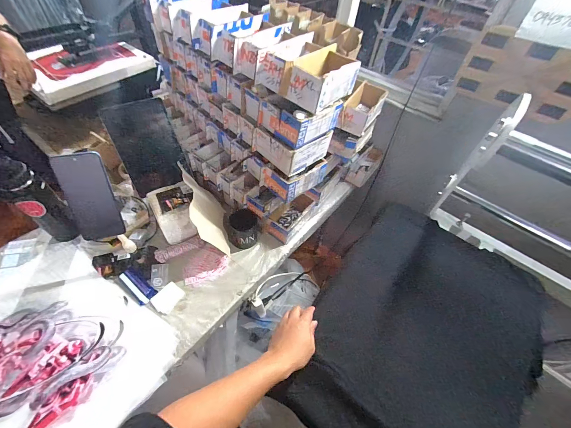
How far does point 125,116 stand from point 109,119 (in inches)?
1.60

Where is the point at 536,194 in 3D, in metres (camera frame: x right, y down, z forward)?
(0.615, -0.048, 0.645)

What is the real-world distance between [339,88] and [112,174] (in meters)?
0.935

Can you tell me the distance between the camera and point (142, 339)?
0.650 m

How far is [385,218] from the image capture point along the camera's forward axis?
811 millimetres

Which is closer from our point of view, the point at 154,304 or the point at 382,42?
the point at 154,304

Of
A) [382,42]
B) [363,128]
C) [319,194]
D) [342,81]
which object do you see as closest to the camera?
[342,81]

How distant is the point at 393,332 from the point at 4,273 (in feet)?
3.416

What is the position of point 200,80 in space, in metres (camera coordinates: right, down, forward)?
(-0.247, -0.387, 0.761)

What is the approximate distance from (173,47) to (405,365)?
1.035 meters

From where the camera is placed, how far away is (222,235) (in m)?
0.766

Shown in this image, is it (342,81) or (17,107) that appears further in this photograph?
(17,107)

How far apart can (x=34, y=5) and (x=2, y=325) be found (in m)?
1.913

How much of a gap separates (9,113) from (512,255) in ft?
7.128

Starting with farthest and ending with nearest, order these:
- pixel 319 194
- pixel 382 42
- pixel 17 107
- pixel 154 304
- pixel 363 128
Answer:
pixel 17 107, pixel 382 42, pixel 319 194, pixel 363 128, pixel 154 304

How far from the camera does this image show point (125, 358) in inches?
24.58

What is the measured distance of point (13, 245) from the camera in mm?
788

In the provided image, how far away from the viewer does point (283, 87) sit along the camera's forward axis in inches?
23.36

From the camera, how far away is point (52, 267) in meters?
0.752

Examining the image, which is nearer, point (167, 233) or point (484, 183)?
point (167, 233)

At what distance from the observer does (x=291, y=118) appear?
23.16 inches

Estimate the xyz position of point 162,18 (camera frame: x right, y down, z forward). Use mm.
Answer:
(-348, -554, 746)

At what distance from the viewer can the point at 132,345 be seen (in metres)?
0.643
